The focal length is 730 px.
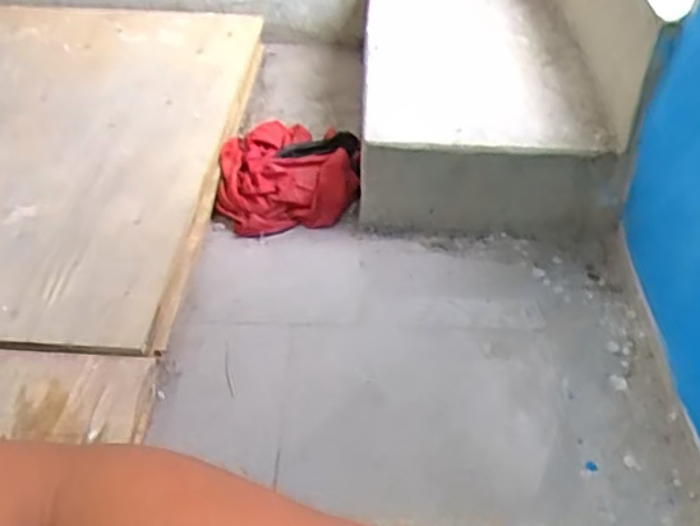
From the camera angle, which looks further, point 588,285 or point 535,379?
point 588,285

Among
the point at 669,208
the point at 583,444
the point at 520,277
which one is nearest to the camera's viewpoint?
the point at 583,444

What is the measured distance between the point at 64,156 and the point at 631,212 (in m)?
0.960

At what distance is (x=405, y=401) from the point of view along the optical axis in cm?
105.6

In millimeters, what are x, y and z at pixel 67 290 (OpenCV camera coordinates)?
(-400, 39, 1039)

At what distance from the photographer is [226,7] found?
1.818m

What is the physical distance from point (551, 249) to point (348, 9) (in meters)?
0.792

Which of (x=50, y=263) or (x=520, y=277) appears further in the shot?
(x=520, y=277)

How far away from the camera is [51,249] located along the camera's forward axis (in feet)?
3.559

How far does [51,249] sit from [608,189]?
86.9cm

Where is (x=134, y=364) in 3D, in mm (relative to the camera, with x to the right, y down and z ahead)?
(-282, 133, 963)

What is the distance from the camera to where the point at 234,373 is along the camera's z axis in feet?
3.570

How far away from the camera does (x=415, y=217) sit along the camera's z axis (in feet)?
4.168

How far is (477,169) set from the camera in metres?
1.187

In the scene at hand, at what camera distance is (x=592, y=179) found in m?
1.186

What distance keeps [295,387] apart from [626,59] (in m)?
0.738

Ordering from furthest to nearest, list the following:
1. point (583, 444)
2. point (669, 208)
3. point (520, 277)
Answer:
point (520, 277), point (669, 208), point (583, 444)

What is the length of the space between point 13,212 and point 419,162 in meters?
0.646

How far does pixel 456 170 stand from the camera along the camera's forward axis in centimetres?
119.2

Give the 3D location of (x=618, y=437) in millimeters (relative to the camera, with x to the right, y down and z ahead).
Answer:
(361, 234, 986)

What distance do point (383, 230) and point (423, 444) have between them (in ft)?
1.373

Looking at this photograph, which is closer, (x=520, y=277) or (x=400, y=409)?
(x=400, y=409)

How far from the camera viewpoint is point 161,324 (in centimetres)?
101.8
